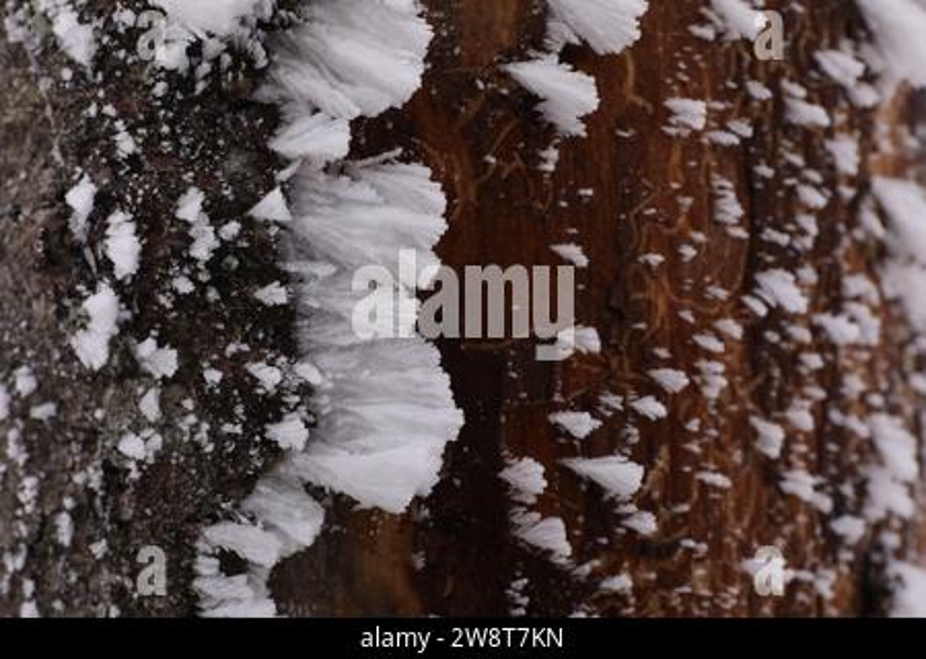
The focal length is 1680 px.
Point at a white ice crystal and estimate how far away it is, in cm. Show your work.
Location: (558, 91)
Endpoints: (517, 62), (587, 114)
Size in pixels = √((587 - 517)² + (114 - 62)²) = 87 px
Physical size ≈ 3.0 cm
Depth = focal length × physical size / size in pixels = 1680 × 3.0 / 87 = 57.9 cm
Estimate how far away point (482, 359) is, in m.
0.58
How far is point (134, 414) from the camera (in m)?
0.57
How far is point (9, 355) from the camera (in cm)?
59.7
